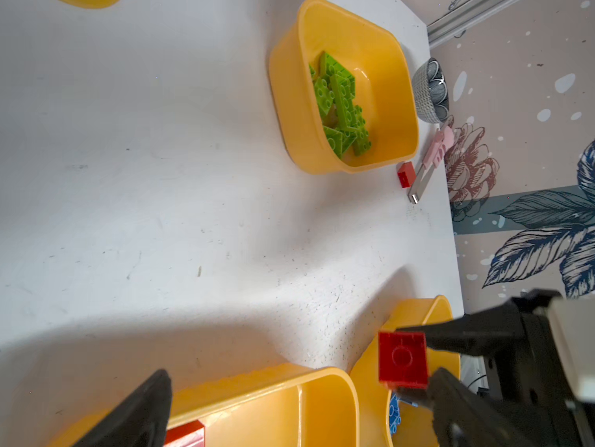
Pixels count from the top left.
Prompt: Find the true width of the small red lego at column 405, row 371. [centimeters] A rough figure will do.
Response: 3 centimeters.

